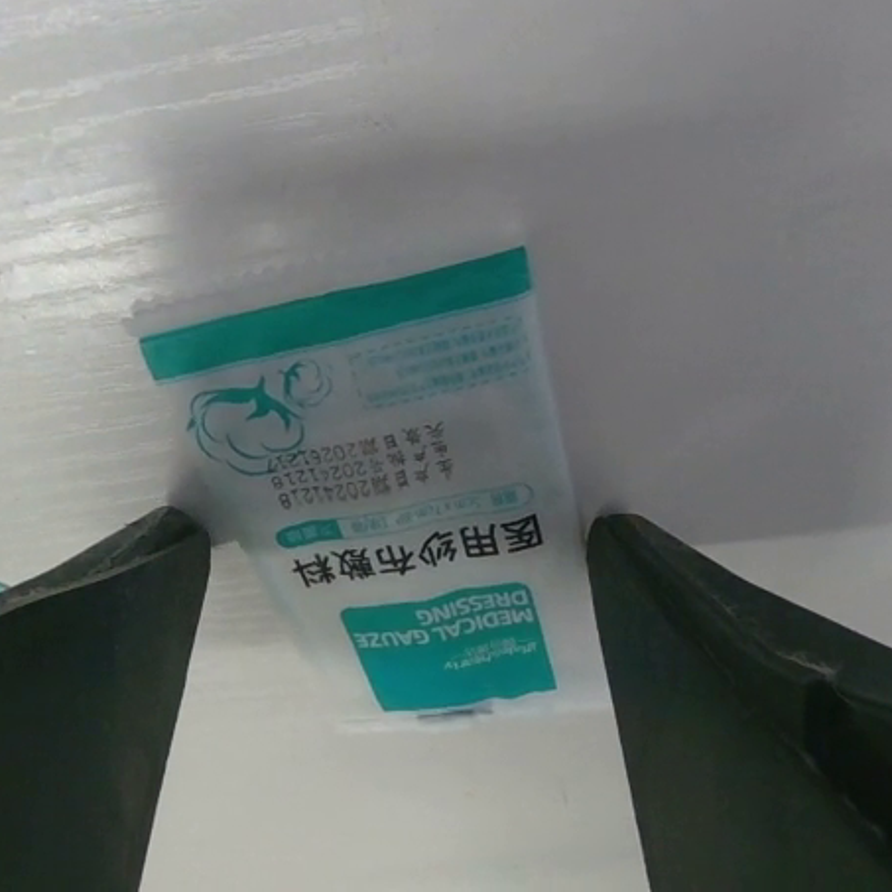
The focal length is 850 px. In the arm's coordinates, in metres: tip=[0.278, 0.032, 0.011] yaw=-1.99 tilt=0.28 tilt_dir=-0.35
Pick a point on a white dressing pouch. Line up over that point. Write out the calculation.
White dressing pouch: at (365, 400)
Where the gripper would land: (394, 519)
Offset right in the picture ≈ -0.005 m
Offset up in the picture ≈ 0.025 m
Picture right, in the arm's axes = (cos(yaw), sin(yaw)) = (cos(-1.99), sin(-1.99)) = (-0.407, -0.913)
Picture up, in the arm's axes = (-sin(yaw), cos(yaw)) = (0.913, -0.407)
Move = offset right * picture right + offset up * picture up = -0.005 * (-0.407, -0.913) + 0.025 * (0.913, -0.407) = (0.025, -0.006) m
Goal = tip + move = (0.278, 0.032) + (0.025, -0.006) = (0.303, 0.026) m
Length of the move = sqrt(0.025^2 + (-0.006)^2) = 0.026 m
Lined up before the move (within 0.02 m)? 0.026 >= 0.02, so no
